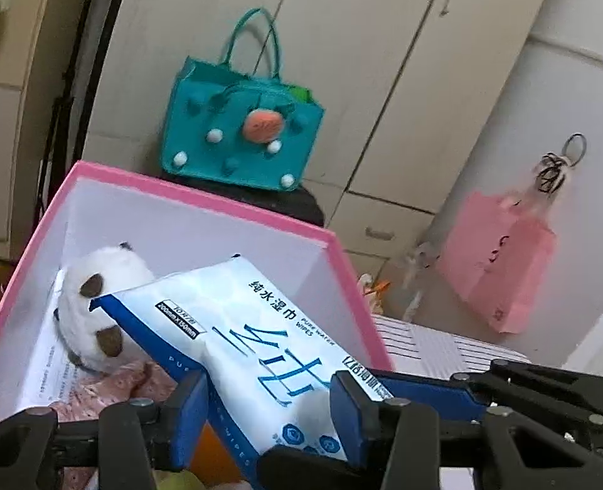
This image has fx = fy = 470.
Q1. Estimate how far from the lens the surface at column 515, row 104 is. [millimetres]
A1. approximately 1233 mm

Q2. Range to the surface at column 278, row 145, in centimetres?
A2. approximately 92.7 cm

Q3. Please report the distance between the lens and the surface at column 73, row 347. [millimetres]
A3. approximately 273 mm

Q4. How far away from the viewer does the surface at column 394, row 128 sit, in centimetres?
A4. approximately 122.3 cm

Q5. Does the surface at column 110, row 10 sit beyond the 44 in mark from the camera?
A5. no

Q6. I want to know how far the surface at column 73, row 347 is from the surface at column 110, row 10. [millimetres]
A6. approximately 624 mm

